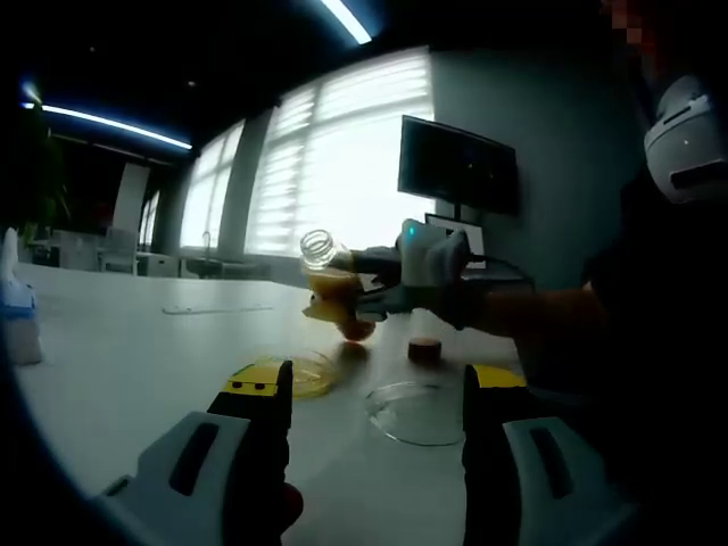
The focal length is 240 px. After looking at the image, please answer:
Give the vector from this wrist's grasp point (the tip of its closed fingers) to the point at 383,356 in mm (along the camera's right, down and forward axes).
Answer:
(22, 89, 227)

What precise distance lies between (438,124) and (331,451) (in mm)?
1168

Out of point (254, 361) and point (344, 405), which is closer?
point (344, 405)

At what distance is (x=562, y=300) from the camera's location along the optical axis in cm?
28.3

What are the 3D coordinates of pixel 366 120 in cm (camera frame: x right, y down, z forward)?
(-3.2, -111.0, 160.9)

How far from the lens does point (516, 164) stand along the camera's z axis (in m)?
1.062

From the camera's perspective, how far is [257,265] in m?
1.999

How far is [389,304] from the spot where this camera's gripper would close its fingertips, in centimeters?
15.1

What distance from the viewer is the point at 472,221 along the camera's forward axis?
1191 millimetres

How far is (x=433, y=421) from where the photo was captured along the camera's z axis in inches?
7.10

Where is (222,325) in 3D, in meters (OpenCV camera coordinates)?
(-0.286, 0.116, 0.392)

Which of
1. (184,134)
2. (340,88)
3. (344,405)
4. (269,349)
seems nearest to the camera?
(344,405)

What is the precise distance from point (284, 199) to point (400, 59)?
1616 mm

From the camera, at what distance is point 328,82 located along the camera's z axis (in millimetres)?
1856

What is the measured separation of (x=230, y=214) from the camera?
2370 millimetres

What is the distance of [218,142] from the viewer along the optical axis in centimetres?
287.5

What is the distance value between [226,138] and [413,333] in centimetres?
377.1

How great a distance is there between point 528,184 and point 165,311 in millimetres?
1540

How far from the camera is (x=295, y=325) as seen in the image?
1.547 ft

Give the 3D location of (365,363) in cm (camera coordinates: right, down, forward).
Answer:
(-0.7, 13.9, 32.3)

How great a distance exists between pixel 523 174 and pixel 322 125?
1.637 m

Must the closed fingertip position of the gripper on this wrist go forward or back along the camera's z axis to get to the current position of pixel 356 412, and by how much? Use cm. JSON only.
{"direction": "forward", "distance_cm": 7.2}

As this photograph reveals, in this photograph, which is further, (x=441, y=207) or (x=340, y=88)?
(x=340, y=88)

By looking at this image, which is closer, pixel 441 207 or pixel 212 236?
pixel 441 207

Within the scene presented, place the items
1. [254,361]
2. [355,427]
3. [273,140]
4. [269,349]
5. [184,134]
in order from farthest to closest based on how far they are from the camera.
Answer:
[184,134], [273,140], [269,349], [254,361], [355,427]

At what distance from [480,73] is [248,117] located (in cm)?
279.6

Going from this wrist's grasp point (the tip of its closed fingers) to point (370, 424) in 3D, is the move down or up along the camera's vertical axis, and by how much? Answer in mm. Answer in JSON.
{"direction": "down", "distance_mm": 87}
